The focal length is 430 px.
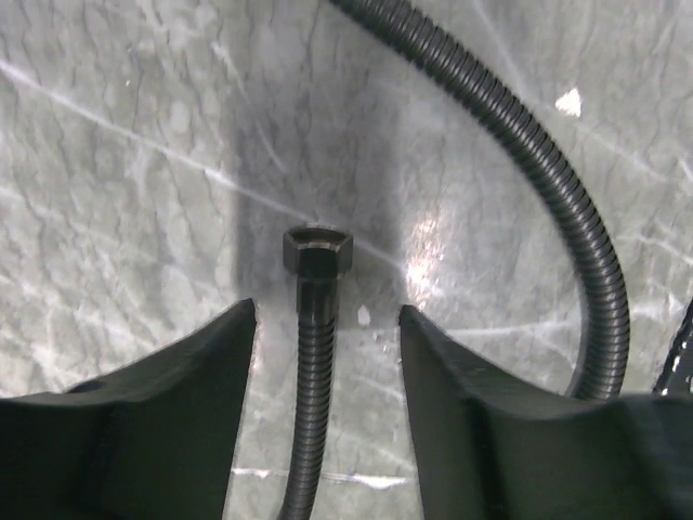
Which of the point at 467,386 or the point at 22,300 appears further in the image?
the point at 22,300

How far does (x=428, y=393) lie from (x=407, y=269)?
0.229 feet

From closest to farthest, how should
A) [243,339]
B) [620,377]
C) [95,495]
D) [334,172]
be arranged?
[95,495] → [243,339] → [334,172] → [620,377]

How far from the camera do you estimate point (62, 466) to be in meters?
0.054

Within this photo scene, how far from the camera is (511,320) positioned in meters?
0.173

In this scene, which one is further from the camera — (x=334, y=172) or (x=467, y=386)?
(x=334, y=172)

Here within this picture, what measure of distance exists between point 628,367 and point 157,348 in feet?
0.660

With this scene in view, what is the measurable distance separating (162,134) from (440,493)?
0.136 m

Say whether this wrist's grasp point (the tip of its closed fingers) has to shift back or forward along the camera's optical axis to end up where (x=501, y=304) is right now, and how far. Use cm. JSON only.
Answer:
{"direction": "forward", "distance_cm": 2.1}

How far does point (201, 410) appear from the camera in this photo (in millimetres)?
94

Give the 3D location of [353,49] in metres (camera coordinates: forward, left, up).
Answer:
(0.138, -0.003, 0.070)

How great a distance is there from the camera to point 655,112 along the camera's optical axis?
5.80 inches

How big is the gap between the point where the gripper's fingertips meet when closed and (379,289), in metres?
0.027

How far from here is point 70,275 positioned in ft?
0.527

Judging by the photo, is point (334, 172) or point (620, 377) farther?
point (620, 377)

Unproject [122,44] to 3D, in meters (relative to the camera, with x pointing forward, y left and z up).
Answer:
(0.135, 0.072, 0.070)

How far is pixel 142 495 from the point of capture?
72 mm

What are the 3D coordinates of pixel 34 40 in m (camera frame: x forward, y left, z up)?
(0.134, 0.099, 0.071)

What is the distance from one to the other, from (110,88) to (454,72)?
11.3 centimetres

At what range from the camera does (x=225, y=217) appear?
6.10 inches

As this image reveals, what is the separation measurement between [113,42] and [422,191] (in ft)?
0.373

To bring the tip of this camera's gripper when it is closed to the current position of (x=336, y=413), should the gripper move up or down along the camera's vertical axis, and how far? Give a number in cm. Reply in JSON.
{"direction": "down", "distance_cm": 4.8}

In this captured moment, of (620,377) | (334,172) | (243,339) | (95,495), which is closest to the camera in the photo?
(95,495)

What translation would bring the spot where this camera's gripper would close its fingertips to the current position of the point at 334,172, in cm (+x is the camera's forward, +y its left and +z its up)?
(0.2, -0.2, 5.0)

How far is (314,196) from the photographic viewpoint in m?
0.154

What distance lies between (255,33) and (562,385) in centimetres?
18.5

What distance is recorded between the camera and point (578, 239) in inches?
6.17
